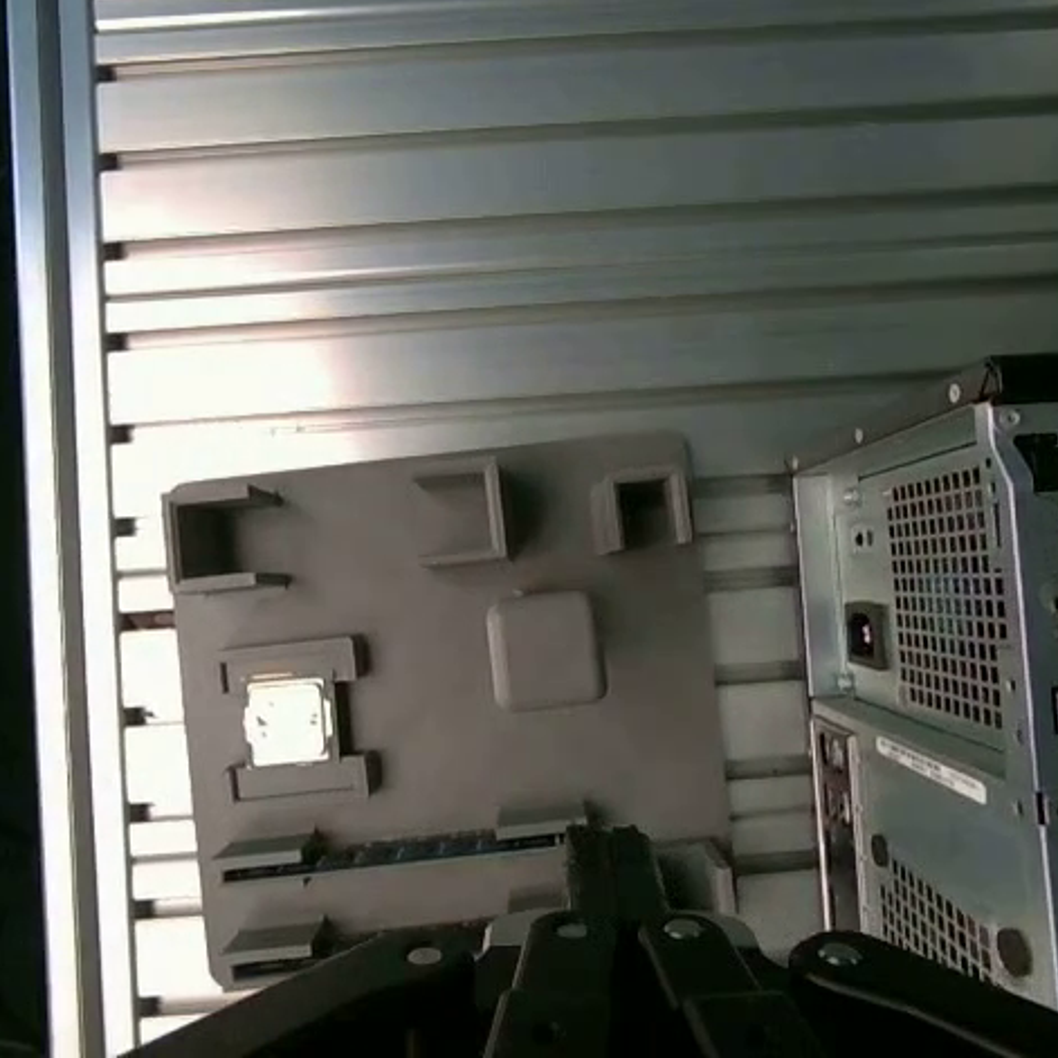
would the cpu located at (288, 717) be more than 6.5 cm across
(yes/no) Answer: No
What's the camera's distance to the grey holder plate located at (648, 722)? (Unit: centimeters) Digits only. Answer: 36.7
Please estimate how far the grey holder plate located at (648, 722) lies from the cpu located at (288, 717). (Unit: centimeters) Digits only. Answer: 14.5
